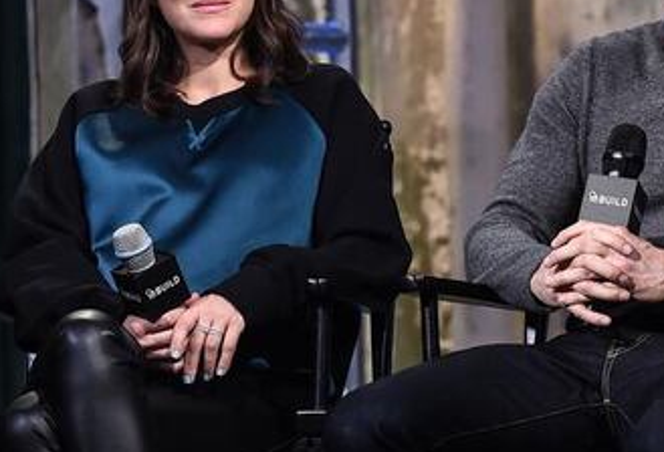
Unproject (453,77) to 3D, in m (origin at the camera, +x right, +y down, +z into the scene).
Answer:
(0.25, -0.30, 9.27)

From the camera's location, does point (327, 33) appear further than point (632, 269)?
Yes

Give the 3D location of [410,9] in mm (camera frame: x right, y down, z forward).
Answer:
(160, -442, 9305)

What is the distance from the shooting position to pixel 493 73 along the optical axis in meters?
9.23

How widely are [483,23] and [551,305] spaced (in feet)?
9.58

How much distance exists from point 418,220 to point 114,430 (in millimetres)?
3090

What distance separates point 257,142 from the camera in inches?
278

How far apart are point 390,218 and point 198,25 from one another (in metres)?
0.48

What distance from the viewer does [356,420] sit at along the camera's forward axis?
20.4 ft

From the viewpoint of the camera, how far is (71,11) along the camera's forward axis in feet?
31.5

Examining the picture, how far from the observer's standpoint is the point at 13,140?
31.5ft

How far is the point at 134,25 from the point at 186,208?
443mm

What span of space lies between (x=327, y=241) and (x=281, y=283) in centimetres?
31

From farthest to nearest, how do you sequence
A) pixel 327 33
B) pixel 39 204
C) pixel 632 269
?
pixel 327 33, pixel 39 204, pixel 632 269

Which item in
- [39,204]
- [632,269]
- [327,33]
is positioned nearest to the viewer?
[632,269]

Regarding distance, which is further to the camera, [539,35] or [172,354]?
[539,35]

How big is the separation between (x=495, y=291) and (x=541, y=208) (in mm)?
203

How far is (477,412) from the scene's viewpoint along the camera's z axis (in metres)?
6.16

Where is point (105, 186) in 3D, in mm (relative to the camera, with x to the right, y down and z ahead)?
(-352, -61, 7099)

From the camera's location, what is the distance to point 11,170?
959 cm

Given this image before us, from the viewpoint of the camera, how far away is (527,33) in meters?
9.34

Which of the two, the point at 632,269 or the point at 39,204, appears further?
the point at 39,204

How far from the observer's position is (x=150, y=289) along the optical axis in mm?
6608
